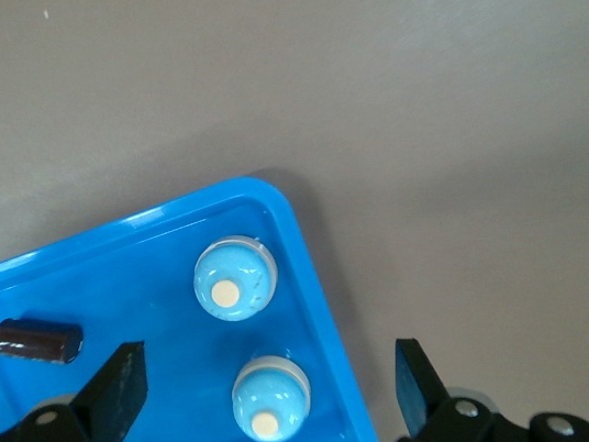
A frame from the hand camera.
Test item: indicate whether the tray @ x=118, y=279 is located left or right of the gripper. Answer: Left
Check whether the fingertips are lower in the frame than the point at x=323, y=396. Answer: No
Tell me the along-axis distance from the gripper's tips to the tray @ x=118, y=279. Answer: Roughly 18.5 centimeters
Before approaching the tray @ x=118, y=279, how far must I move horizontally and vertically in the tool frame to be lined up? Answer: 13.6 centimeters left / 3.3 centimeters down
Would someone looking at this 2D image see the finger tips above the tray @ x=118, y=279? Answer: No
